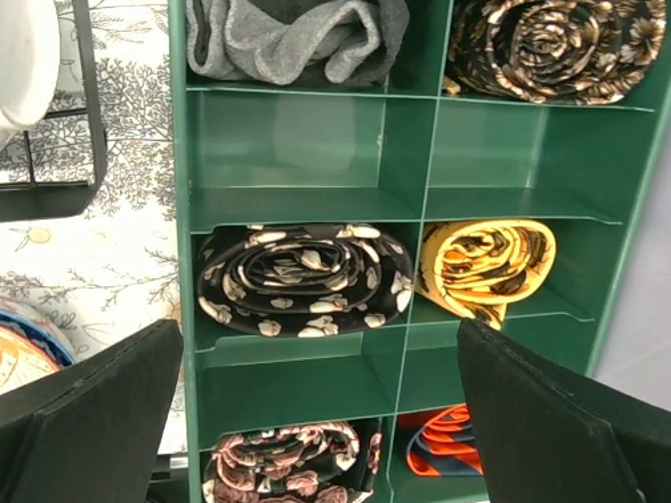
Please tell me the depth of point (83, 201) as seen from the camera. approximately 27.3 centimeters
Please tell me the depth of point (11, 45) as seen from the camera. approximately 16.7 centimeters
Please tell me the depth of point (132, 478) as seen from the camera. approximately 10.9 centimeters
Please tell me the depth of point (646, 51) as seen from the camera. approximately 26.1 centimeters
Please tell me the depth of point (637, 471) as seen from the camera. approximately 6.3 centimeters
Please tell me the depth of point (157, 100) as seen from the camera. approximately 27.3 centimeters
